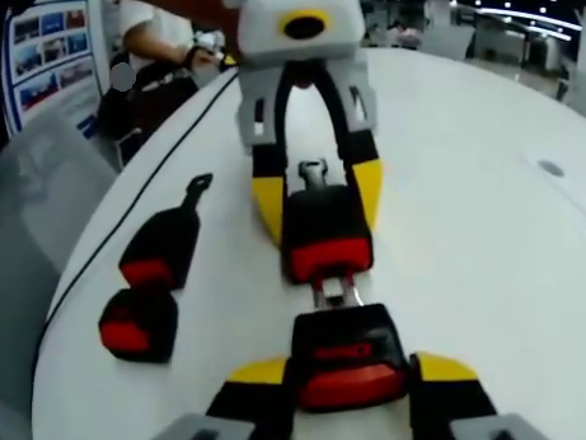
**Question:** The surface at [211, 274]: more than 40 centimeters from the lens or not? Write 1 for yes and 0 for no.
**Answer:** 0

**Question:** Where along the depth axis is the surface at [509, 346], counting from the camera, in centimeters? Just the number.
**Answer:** 9.6

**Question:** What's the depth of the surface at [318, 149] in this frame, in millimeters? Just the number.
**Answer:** 296

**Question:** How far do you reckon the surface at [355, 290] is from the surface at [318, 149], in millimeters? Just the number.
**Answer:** 193

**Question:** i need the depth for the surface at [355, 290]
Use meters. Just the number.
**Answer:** 0.144

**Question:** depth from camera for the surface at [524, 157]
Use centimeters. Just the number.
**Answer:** 23.5

